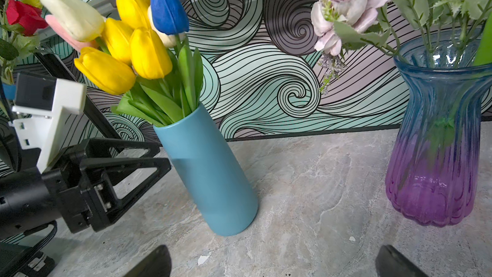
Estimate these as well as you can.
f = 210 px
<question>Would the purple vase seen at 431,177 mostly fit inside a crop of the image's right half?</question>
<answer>yes</answer>
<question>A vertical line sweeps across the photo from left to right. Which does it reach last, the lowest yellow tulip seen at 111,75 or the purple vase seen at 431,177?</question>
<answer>the purple vase</answer>
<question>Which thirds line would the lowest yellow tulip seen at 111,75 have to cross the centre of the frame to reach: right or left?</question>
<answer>right</answer>
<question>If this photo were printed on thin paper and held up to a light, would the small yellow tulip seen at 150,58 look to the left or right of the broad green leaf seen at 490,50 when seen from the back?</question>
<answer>right</answer>
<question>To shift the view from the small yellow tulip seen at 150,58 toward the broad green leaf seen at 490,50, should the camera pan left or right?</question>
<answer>right</answer>
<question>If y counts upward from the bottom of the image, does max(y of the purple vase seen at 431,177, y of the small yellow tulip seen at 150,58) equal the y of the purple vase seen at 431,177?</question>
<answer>no</answer>
